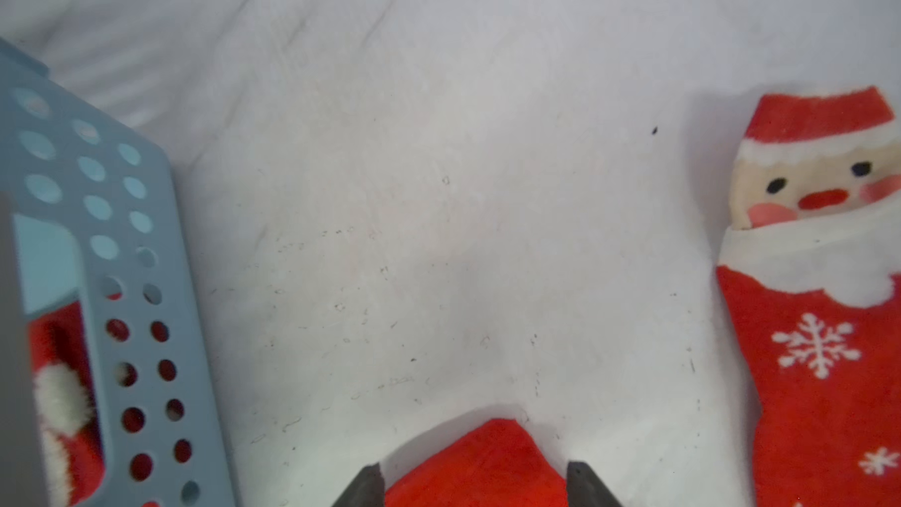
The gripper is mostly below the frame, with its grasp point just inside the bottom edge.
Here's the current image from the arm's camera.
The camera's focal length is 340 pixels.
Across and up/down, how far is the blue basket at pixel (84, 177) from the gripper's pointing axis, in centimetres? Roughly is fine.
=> 14 centimetres left, 7 centimetres up.
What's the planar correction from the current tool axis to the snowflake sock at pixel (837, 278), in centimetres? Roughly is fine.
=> 15 centimetres right, 3 centimetres up.
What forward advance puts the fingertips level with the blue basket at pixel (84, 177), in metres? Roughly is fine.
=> About 0.06 metres.
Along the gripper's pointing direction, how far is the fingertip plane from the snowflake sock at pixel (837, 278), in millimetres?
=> About 60 millimetres.
